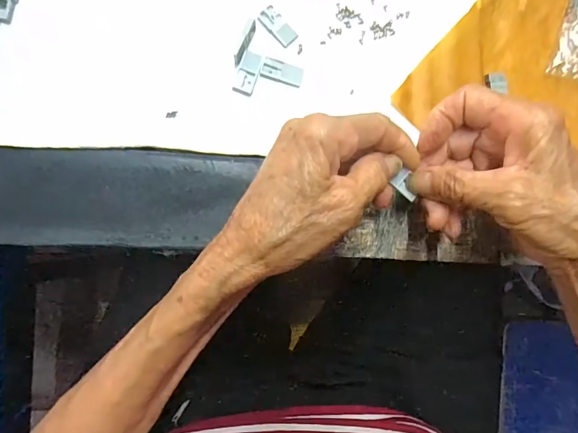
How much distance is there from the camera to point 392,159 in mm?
217

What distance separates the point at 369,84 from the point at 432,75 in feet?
0.143

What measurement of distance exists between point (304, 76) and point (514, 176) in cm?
14.6

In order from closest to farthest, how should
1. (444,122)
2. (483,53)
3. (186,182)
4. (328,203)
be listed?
1. (328,203)
2. (444,122)
3. (186,182)
4. (483,53)

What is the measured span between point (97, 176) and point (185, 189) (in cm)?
5.1

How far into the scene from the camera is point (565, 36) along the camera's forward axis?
0.285 metres

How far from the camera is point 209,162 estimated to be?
0.819 feet

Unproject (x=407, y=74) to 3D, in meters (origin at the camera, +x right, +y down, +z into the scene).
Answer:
(0.079, -0.095, 0.265)

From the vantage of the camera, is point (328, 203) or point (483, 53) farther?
point (483, 53)

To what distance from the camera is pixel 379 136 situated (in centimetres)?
20.3

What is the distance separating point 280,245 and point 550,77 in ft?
0.797

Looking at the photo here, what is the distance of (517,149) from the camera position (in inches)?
7.74

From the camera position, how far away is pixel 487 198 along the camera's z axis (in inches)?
7.67

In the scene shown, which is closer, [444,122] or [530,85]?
[444,122]

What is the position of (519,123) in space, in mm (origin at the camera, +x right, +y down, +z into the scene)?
(114, -46, 193)

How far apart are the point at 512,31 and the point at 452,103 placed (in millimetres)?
121

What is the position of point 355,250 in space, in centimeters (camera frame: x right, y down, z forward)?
(4.4, 2.3, 26.4)

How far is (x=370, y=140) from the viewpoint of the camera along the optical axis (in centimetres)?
20.1

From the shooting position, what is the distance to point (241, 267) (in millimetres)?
187

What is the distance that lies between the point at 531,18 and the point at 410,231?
0.599 ft

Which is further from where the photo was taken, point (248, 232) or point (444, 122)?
point (444, 122)

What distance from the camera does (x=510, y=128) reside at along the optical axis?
197 millimetres

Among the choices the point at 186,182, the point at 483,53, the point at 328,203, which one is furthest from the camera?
the point at 483,53
